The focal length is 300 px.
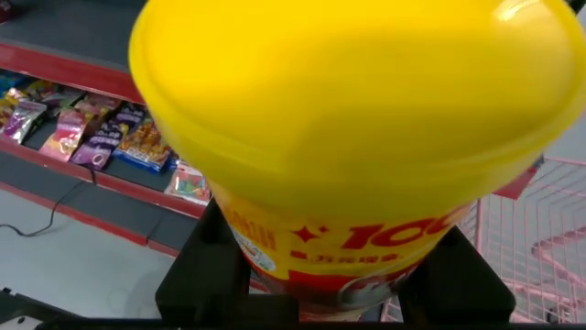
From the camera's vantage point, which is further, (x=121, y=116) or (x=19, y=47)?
(x=121, y=116)

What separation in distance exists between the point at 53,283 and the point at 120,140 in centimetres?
73.8

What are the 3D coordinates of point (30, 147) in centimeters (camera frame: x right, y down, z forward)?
(-77.3, -5.3, 88.8)

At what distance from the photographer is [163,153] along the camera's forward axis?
809 mm

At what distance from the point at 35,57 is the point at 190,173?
39.2 cm

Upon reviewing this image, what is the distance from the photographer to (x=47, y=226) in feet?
4.131

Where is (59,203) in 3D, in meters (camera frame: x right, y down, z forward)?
(-0.953, 0.160, 1.228)

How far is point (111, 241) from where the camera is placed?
120.6 cm

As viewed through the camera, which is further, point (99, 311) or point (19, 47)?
point (99, 311)

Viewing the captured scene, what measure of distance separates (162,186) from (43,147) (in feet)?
1.368

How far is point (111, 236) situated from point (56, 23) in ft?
3.124

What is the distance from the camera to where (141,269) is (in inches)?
45.03

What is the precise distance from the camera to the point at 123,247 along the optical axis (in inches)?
46.83

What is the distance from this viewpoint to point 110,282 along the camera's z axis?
113.5 centimetres

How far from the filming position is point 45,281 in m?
1.158

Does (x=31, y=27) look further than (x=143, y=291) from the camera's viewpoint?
No

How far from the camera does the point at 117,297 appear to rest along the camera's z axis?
1110 mm
